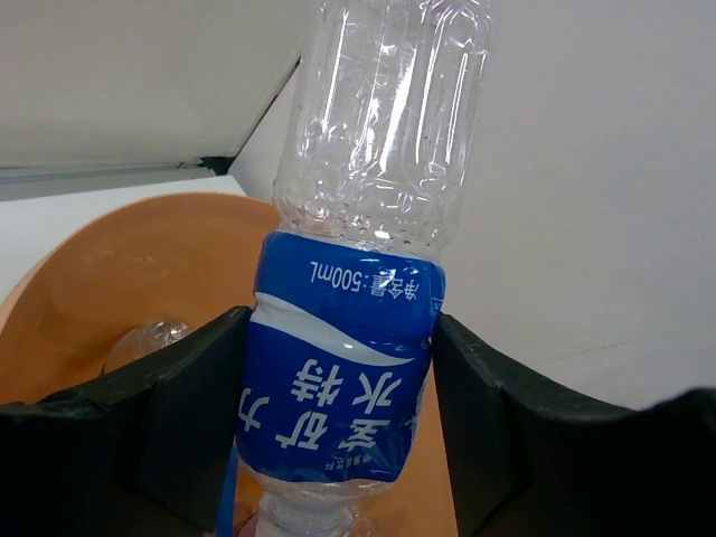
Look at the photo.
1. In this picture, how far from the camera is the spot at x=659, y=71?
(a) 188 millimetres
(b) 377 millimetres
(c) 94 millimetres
b
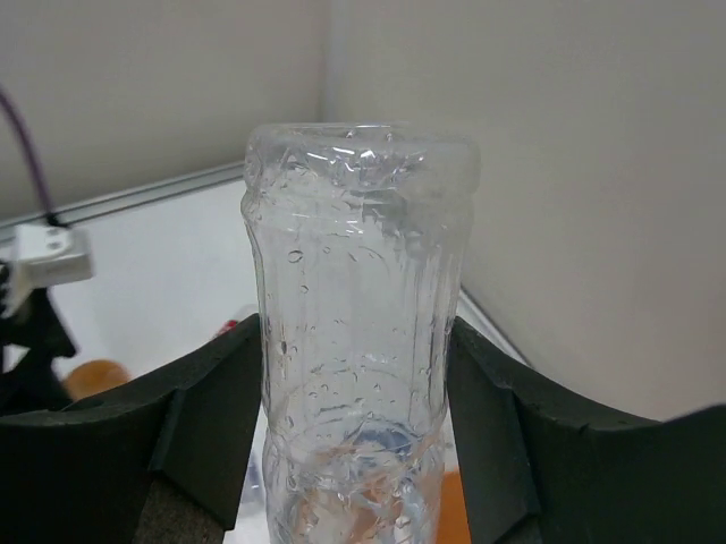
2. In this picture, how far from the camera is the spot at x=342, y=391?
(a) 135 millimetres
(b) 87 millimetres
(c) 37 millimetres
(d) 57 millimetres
a
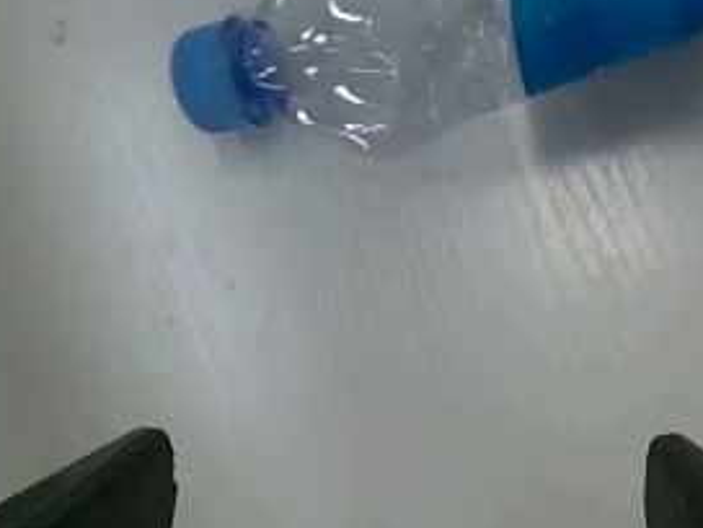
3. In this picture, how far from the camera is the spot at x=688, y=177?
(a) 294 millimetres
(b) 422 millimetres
a
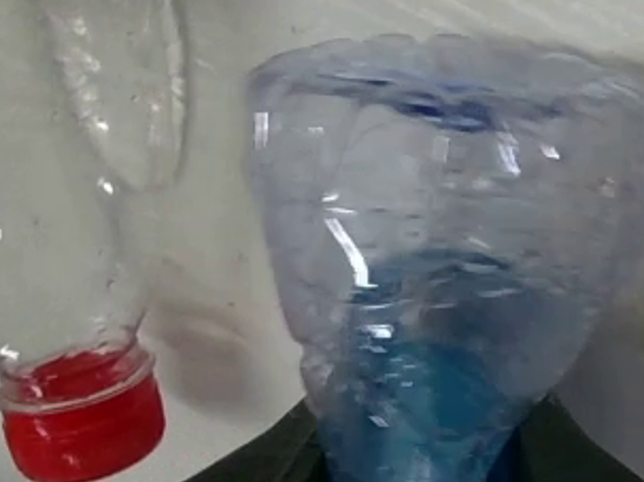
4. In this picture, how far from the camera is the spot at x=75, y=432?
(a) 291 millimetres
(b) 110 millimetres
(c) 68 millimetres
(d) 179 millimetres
d
